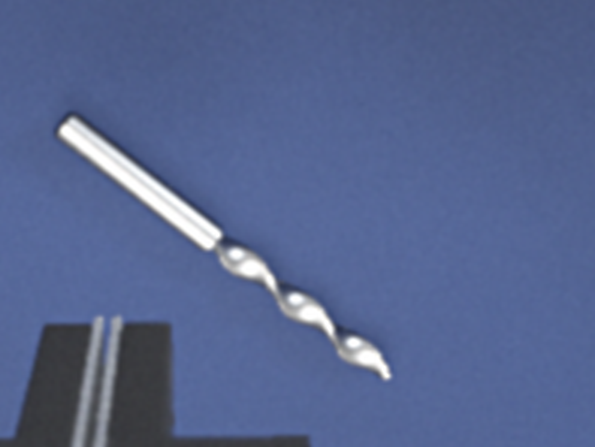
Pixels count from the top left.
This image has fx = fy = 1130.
whether the spot at pixel (291, 43) is farther from the viewer than the spot at pixel (282, 418) nope
How far are the spot at pixel (542, 185) and the spot at pixel (505, 276) from each other in centimetres? 1.3 centimetres
Compute the norm of the vector from the spot at pixel (261, 107) to the spot at pixel (282, 418). (in centimetres) 4.6 centimetres
how far away is the spot at pixel (261, 107) from the camera in this shot
(in centimetres) 13.8 centimetres
How far back from the lens is the spot at pixel (542, 185) in centimetres? 14.5 centimetres
Range to the spot at pixel (505, 276) in centimetres? 15.1 centimetres
